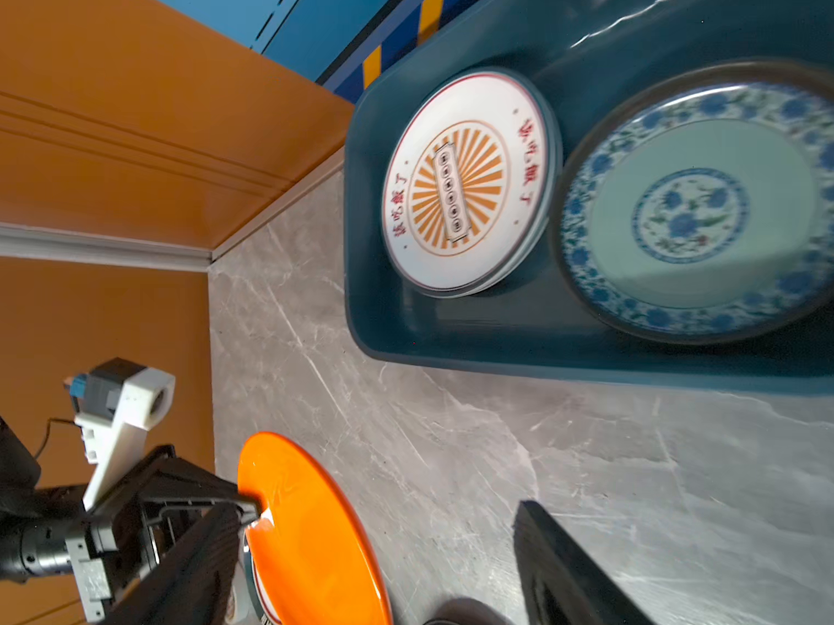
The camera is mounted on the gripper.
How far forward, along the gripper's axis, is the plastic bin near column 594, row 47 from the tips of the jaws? 26.0 centimeters or so.
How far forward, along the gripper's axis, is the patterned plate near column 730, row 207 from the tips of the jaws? 15.1 centimeters or so.
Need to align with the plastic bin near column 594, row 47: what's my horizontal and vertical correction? Approximately 16.5 centimeters right and 12.5 centimeters up.
